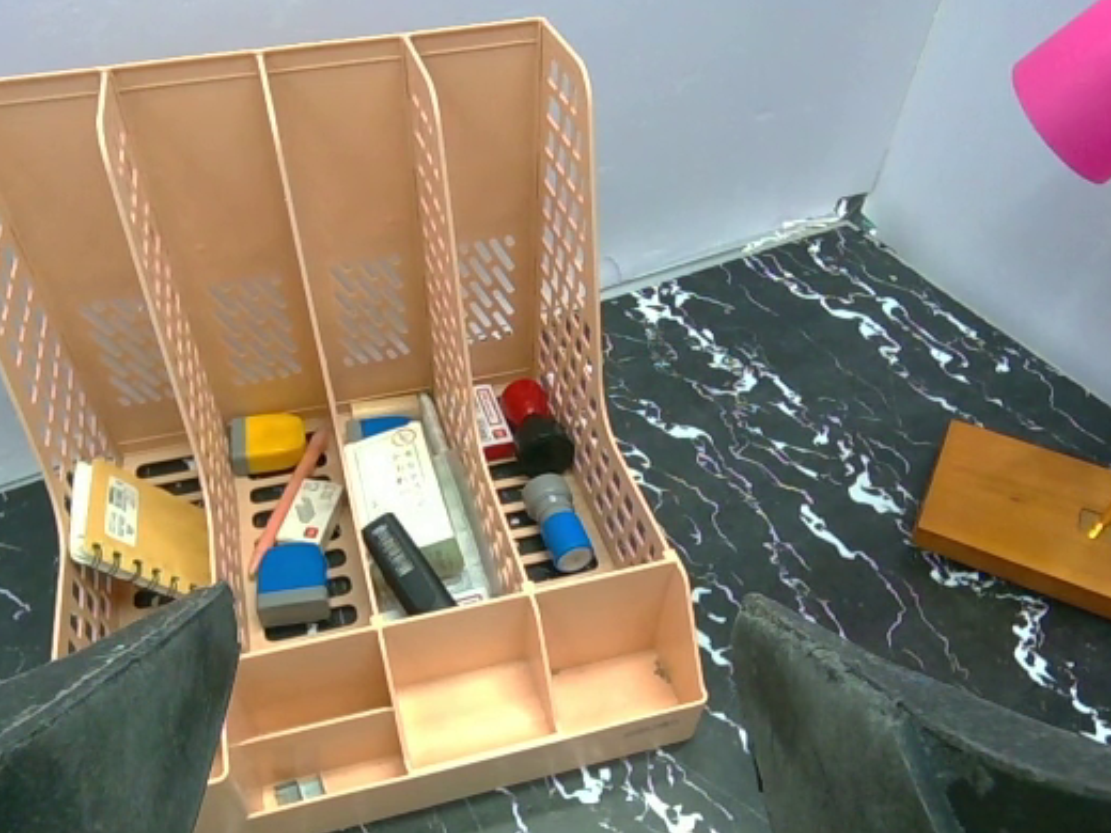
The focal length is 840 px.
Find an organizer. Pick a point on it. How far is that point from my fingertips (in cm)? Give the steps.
Where the fingertips would meet: at (480, 616), depth: about 14.9 cm
Organizer: at (327, 231), depth: about 53.1 cm
Forward = object depth - fingertip depth = 53.1 - 14.9 = 38.2 cm
Right of the fingertips: about -10.2 cm
Down from the fingertips: about -19.5 cm
Total distance = sqrt(forward^2 + right^2 + down^2) = sqrt(38.2^2 + (-10.2)^2 + (-19.5)^2) = 44.1 cm
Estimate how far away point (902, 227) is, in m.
0.844
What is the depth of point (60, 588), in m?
0.439
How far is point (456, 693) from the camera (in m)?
0.465
